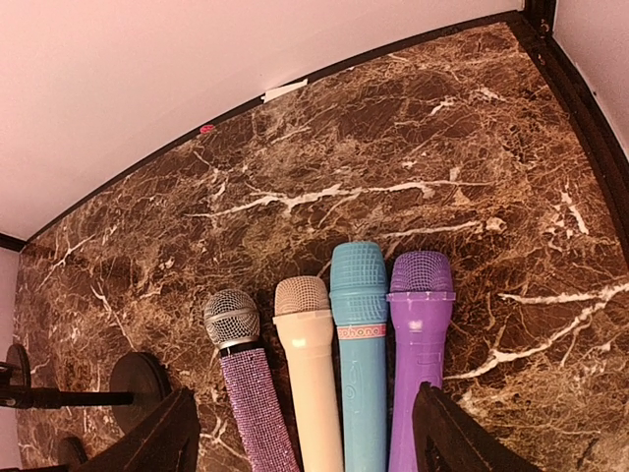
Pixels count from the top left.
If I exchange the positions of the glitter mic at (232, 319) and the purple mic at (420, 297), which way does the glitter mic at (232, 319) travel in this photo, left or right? right
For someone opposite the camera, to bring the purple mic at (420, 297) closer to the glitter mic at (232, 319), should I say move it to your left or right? right
